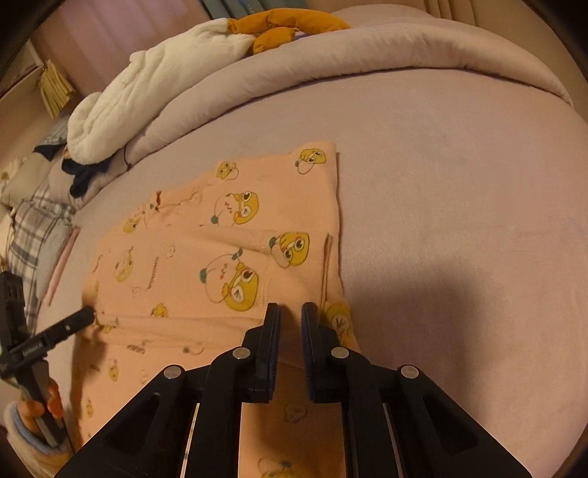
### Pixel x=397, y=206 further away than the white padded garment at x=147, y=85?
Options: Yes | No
No

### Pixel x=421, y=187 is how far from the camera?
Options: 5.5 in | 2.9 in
5.5 in

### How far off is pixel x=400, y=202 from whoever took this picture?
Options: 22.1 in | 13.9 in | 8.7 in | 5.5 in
5.5 in

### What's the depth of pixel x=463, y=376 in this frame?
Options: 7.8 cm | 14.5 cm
7.8 cm

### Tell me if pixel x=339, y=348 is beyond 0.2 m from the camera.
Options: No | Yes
No

